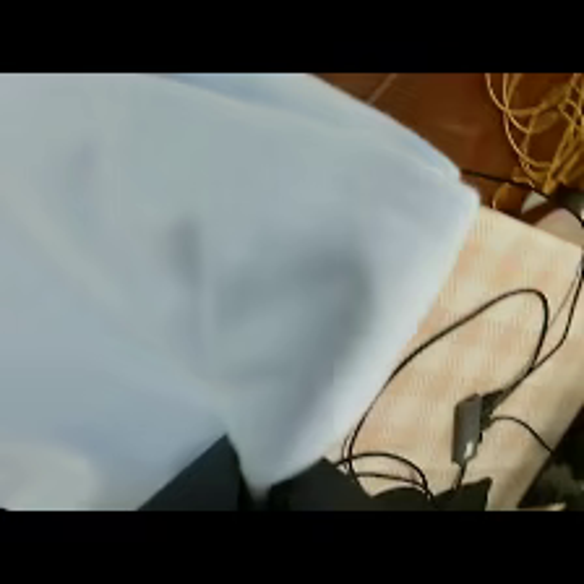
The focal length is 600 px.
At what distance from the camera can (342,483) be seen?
0.145 metres
